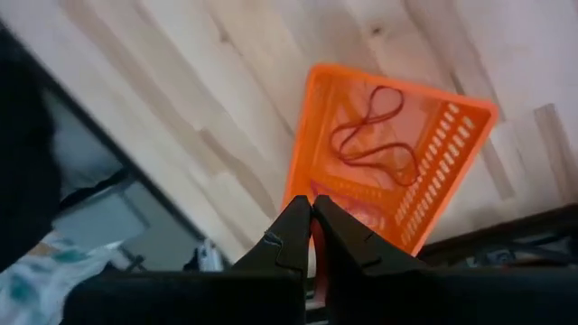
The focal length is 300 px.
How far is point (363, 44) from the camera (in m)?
0.220
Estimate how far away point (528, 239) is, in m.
0.245
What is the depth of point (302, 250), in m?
0.066
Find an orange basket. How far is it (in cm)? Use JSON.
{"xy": [394, 189], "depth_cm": 27.0}
